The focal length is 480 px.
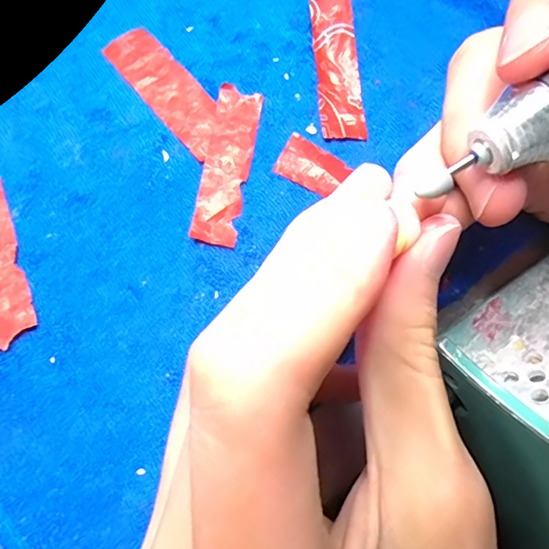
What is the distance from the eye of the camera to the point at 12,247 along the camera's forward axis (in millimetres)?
156

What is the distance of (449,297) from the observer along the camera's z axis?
16.2 centimetres

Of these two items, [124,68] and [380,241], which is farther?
[124,68]

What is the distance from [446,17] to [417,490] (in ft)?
0.58

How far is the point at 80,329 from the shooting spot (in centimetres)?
15.1

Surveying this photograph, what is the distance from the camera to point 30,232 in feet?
0.52

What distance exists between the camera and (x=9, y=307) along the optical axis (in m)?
0.15

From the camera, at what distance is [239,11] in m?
0.19

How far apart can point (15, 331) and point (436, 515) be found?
126 mm

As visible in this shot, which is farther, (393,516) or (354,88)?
(354,88)

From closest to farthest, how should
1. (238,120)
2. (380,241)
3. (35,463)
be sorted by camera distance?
(380,241) → (35,463) → (238,120)

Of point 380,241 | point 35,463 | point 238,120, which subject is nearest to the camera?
point 380,241

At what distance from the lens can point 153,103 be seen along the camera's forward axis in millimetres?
173

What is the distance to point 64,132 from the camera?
0.555ft

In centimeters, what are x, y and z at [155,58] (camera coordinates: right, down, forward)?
(-4.4, -8.0, 17.8)

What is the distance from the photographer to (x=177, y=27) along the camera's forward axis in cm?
18.3

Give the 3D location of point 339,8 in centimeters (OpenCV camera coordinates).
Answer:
(2.5, -10.0, 18.1)

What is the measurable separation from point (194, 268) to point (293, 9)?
111 millimetres

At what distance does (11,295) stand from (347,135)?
124mm

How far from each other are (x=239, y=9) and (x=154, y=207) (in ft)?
0.29

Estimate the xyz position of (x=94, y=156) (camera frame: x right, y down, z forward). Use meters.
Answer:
(-0.063, -0.041, 0.167)

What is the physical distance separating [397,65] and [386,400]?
0.444 feet

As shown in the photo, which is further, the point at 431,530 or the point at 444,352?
the point at 444,352
